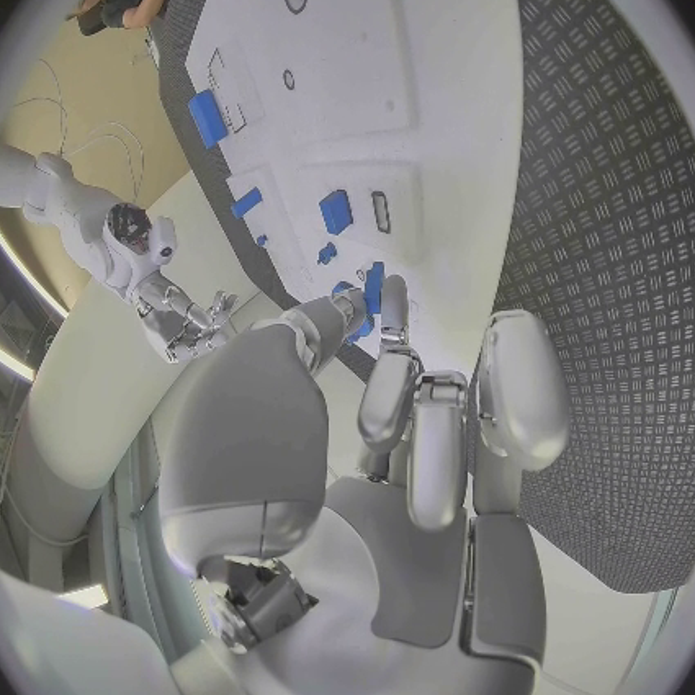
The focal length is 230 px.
[request] Pick the nearer of the spot at pixel column 471, row 345 and the spot at pixel column 403, row 115. Tell me briefly.
[reply] The spot at pixel column 403, row 115.
[request] Pick the nearer of the spot at pixel column 285, row 197 and the spot at pixel column 396, row 179. Tell me briefly.
[reply] The spot at pixel column 396, row 179.
[request] Pick the nearer of the spot at pixel column 239, row 206 and the spot at pixel column 344, row 399. Tell me briefly.
[reply] The spot at pixel column 239, row 206.
